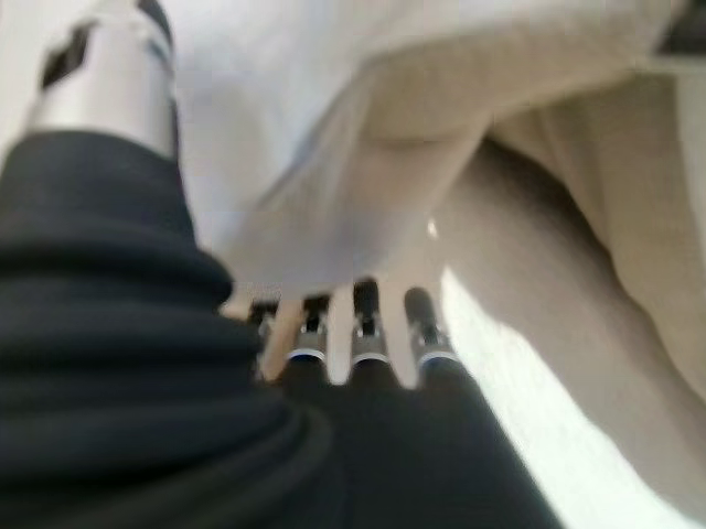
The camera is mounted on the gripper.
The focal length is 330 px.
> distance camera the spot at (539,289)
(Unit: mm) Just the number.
220
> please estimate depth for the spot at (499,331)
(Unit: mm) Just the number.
227
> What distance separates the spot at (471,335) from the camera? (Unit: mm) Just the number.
213
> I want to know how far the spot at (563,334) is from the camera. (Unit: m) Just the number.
0.229
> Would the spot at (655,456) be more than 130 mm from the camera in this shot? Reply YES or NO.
YES
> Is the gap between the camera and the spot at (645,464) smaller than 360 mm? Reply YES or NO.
YES
